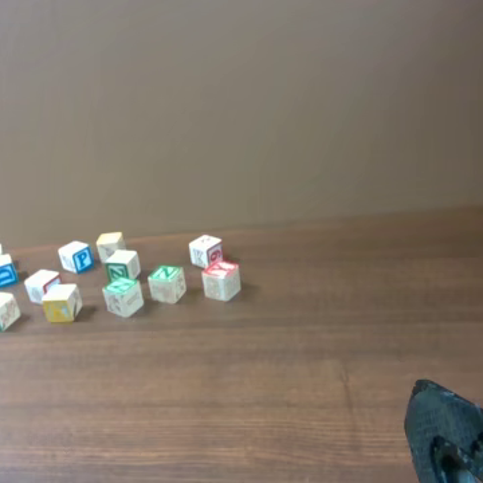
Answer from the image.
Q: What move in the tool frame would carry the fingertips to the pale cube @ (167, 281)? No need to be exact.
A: 3 cm to the left / 16 cm down / 33 cm forward
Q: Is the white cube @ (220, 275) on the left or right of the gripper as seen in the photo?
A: right
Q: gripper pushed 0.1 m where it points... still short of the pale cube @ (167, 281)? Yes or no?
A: yes
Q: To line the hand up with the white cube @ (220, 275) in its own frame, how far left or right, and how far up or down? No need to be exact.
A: 2 cm to the right / 15 cm down
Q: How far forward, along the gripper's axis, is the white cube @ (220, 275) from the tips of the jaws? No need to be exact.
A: 33 cm
